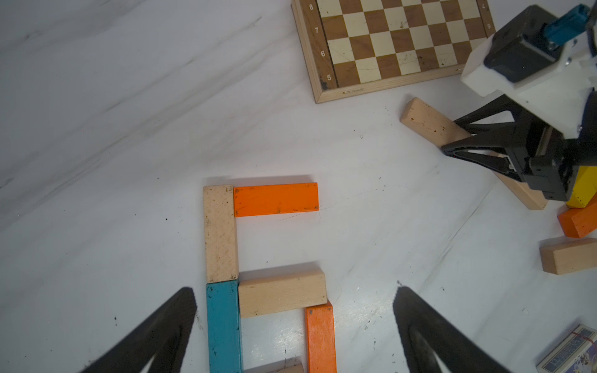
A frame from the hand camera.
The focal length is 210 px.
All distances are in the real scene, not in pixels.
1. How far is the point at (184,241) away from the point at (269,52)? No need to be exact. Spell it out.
Twenty-two centimetres
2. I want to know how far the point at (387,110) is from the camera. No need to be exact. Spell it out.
Twenty-six centimetres
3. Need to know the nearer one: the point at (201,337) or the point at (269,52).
The point at (201,337)
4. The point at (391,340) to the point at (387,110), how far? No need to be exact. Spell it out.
Twenty-five centimetres
